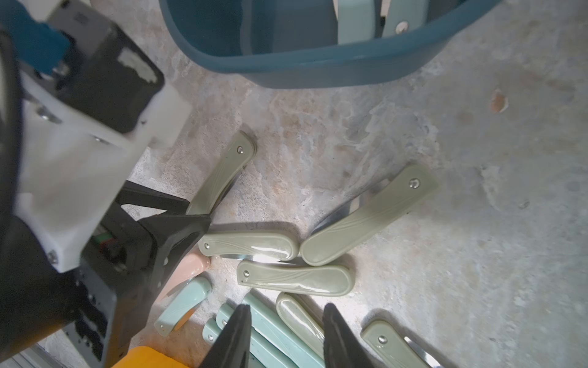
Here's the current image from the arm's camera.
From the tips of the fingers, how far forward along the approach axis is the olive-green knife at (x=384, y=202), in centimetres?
6 centimetres.
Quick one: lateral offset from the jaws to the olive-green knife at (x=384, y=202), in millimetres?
Right 66 millimetres.
